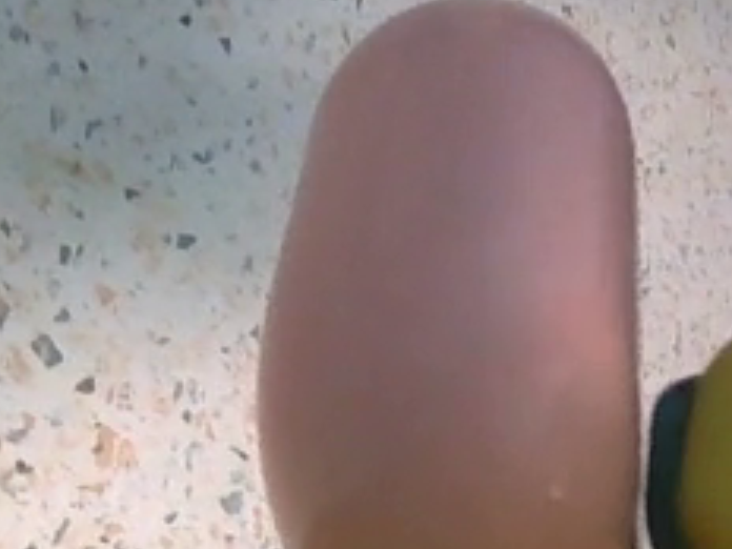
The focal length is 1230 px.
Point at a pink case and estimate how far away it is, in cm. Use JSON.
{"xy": [452, 370], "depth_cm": 6.2}
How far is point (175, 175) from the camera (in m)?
0.176
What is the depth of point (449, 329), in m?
0.062
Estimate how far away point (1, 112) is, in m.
0.152
